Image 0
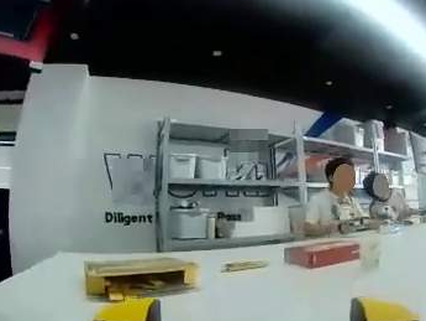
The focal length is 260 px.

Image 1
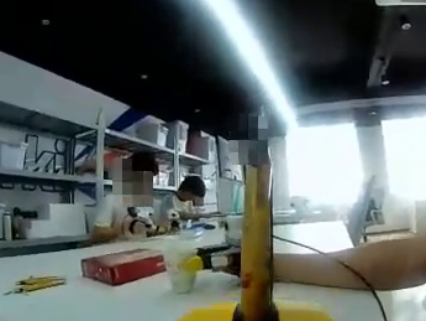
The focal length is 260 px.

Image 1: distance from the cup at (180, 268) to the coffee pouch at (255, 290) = 0.44 m
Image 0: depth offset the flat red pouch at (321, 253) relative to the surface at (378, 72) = -2.35 m
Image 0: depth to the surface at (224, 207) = 3.02 m
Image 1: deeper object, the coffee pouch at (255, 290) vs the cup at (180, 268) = the cup
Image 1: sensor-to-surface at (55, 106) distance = 2.69 m
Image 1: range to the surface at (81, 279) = 0.57 m
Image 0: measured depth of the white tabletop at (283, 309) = 0.36 m
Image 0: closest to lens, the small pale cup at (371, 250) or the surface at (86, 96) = the small pale cup at (371, 250)
